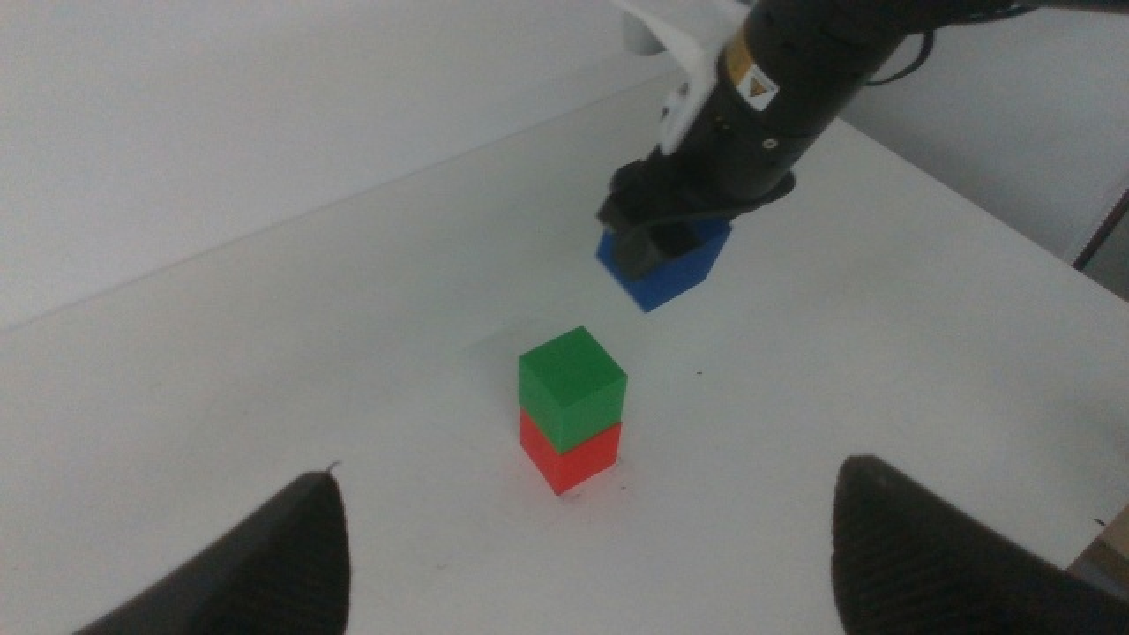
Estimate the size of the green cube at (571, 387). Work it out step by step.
True span ≈ 6.7 cm
Edge pixels: (545, 343), (598, 432)
Apparent span = √((598 − 545)² + (432 − 343)²) = 104 px
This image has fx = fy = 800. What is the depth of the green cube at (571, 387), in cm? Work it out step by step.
Depth = focal length × true span ÷ apparent span = 800 × 6.7 ÷ 104 = 51.5 cm
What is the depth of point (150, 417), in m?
0.586
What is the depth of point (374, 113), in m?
0.713
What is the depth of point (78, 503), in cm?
54.0
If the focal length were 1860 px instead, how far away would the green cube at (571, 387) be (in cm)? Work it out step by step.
Depth = focal length × true span ÷ apparent span = 1860 × 6.7 ÷ 104 = 119.8 cm
